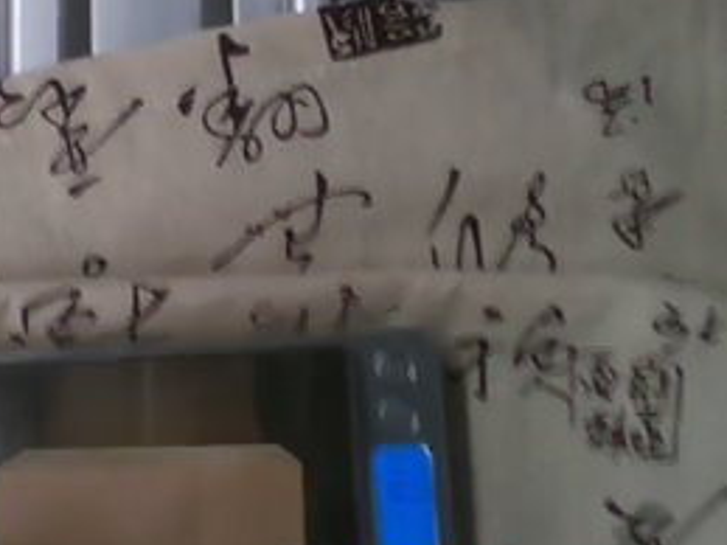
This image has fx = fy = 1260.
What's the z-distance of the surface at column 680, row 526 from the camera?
35.4 cm.
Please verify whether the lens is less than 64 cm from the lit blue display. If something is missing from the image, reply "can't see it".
Yes.
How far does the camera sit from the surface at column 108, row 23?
33.8 cm.
